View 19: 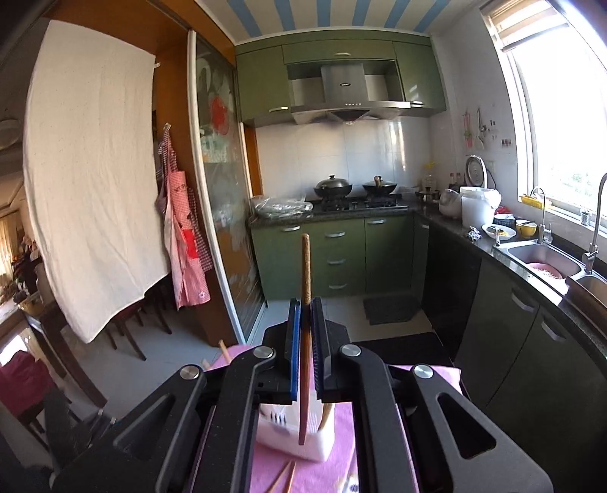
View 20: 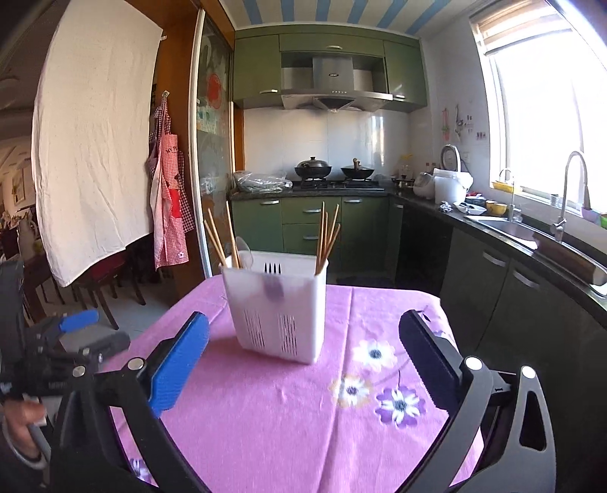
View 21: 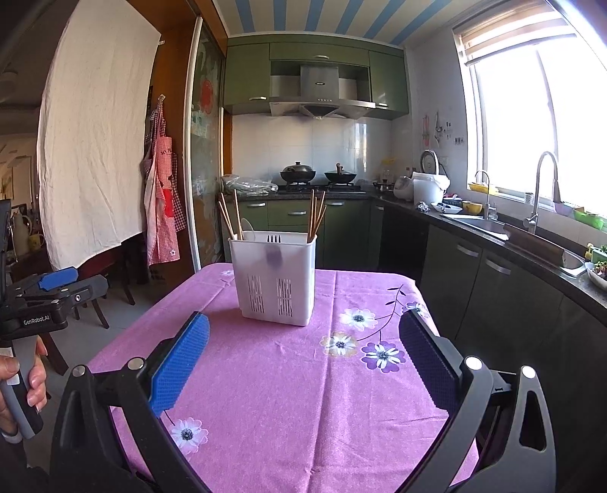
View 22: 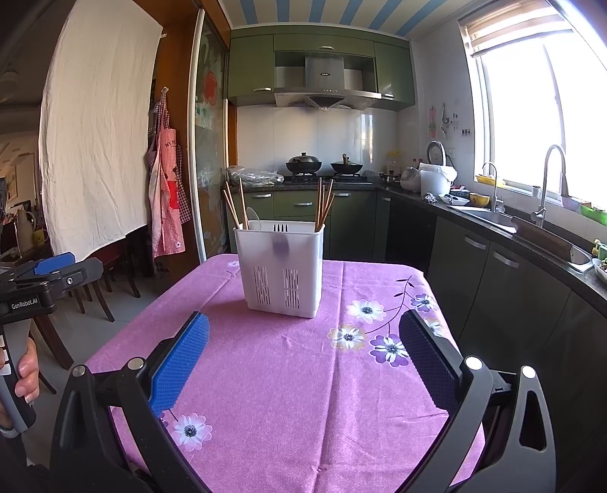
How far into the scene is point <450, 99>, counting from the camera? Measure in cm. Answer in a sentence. It's roughly 131 centimeters from the lens.
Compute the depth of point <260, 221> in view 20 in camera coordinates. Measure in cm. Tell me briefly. 185 centimeters, roughly.
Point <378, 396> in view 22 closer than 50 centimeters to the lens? yes
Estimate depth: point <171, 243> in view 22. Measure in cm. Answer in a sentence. The depth is 124 centimeters.
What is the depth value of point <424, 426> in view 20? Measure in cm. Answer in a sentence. Point <424, 426> in view 20 sits about 20 centimeters away.
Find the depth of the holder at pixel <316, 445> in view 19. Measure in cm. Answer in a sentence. It's about 23 centimeters away.
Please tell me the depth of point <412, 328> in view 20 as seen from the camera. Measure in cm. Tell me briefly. 9 centimeters or so.
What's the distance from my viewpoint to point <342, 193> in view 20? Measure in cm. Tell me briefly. Roughly 177 centimeters from the viewpoint.
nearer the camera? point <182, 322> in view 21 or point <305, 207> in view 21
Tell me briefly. Going with point <182, 322> in view 21.
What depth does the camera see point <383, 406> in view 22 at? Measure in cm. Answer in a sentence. It's roughly 22 centimeters from the lens.
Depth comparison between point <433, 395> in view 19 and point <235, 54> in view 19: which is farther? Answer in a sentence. My answer is point <235, 54> in view 19.
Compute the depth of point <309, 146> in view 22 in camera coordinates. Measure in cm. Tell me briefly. 221 centimeters, roughly.
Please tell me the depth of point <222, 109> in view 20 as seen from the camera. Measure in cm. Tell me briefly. 154 centimeters from the camera.
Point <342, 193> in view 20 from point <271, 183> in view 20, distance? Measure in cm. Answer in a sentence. I get 58 centimeters.
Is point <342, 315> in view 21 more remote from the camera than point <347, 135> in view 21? no
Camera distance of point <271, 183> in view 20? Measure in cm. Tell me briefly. Estimated at 184 centimeters.
